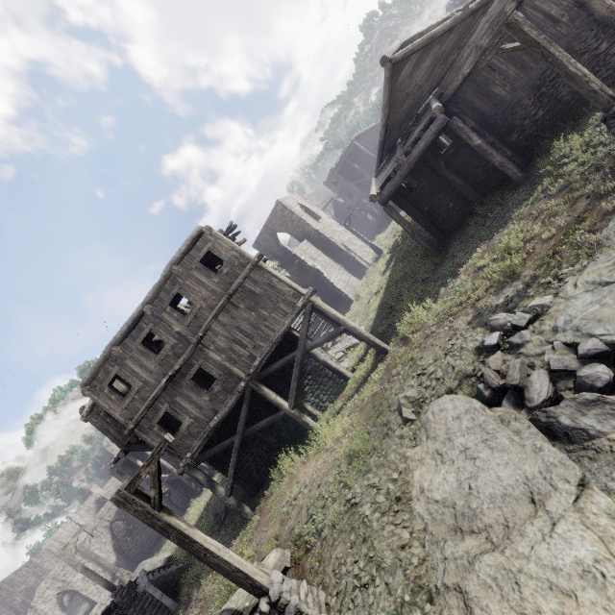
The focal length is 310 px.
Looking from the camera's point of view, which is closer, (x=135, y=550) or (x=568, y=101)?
(x=568, y=101)

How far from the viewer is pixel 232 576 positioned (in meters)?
6.02

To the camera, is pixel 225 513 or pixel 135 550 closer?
pixel 225 513

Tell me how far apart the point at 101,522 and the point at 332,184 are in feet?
168

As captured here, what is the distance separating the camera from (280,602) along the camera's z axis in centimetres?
596

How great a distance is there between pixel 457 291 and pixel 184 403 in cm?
1235

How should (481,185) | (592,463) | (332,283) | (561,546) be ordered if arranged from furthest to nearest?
1. (332,283)
2. (481,185)
3. (592,463)
4. (561,546)

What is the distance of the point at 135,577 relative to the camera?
883 inches

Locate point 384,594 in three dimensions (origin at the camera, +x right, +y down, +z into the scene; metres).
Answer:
(1.35, 5.00, 5.36)

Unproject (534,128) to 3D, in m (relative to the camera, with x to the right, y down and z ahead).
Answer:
(9.97, -7.86, 13.49)

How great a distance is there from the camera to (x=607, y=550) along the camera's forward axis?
3631mm

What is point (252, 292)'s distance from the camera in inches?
547

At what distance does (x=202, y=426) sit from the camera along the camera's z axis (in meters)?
13.6

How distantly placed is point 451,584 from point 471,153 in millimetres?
16510

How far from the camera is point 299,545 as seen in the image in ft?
28.7

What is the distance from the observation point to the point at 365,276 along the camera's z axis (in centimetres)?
3069

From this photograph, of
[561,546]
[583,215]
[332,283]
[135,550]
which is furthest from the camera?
[135,550]

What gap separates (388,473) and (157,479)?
5651mm

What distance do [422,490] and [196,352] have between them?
1039 centimetres

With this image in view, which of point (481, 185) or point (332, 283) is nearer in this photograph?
point (481, 185)

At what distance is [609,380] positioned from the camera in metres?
5.45

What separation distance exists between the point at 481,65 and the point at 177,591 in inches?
975

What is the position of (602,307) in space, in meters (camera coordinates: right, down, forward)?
(6.03, 0.01, 6.30)
